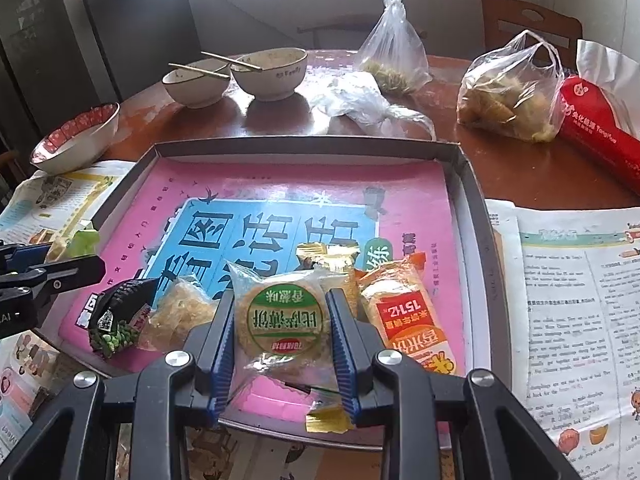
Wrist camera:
Where the green label at <283, 315> is the reference, is the orange packet at <397, 303> right or left of it in the photo? right
Do you think the green label at <283, 315> is too wide for the gripper fingers if they open to 1 centimeter? Yes or no? yes
The orange packet at <397, 303> is the target. Does the green label at <283, 315> need to go farther from the camera or closer to it to reach it? Answer with one word. farther
